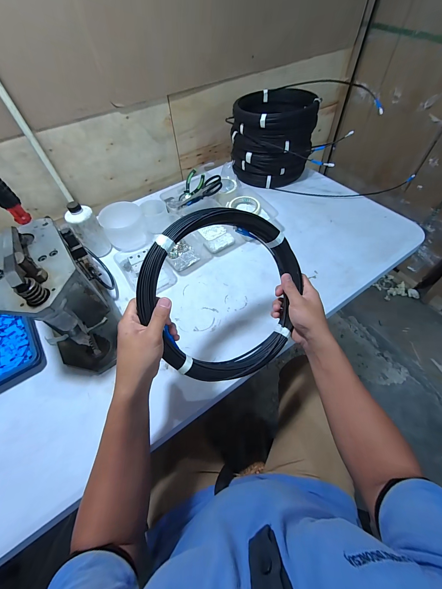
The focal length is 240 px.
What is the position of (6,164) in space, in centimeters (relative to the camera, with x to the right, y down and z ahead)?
(-62.9, -38.1, 69.9)

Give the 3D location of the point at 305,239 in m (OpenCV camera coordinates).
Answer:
(0.255, -0.168, 0.723)

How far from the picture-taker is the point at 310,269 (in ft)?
2.175

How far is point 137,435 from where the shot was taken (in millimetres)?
340

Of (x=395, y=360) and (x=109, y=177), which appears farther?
(x=395, y=360)

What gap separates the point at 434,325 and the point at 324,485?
49.52 inches

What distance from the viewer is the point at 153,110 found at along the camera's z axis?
845 mm

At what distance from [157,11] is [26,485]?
1175 mm

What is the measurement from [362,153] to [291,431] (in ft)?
4.730

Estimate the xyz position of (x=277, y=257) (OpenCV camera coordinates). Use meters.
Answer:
(0.101, -0.067, 0.430)

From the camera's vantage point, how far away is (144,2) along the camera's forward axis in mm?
651

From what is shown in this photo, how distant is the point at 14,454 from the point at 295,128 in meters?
1.063

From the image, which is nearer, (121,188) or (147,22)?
(147,22)

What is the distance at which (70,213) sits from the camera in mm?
630

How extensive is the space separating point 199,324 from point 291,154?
64.0 cm

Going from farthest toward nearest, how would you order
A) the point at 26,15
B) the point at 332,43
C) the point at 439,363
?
the point at 439,363
the point at 332,43
the point at 26,15

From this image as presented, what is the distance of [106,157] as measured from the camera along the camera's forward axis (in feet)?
2.773

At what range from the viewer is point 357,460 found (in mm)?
363

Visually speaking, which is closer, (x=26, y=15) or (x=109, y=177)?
(x=26, y=15)

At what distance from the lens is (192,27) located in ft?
2.459

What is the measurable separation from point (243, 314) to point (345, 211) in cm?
51.3

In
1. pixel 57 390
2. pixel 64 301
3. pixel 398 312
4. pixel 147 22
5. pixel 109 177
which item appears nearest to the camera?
pixel 64 301

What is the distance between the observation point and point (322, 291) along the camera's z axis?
2.023ft
